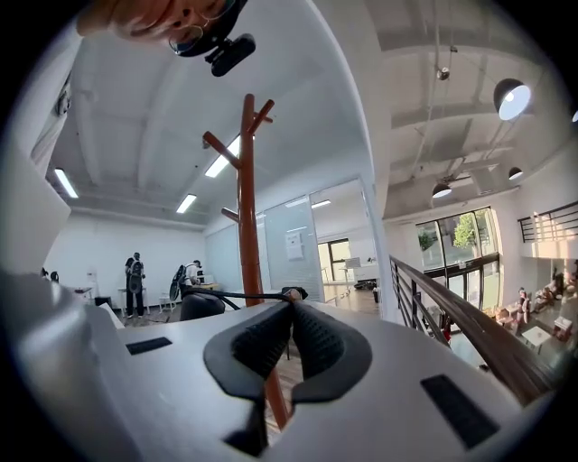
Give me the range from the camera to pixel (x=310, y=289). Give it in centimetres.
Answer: Its depth is about 236.3 cm.
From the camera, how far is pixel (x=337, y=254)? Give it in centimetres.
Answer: Pixel (x=337, y=254) sits about 547.1 cm away.
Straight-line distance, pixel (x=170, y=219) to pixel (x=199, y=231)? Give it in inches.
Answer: Around 49.0 in, point to point.
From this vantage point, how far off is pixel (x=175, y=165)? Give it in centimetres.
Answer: Its depth is about 277.1 cm.
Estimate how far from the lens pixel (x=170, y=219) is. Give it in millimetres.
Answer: I'd estimate 4087 mm.
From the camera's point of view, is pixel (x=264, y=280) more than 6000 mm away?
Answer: No.
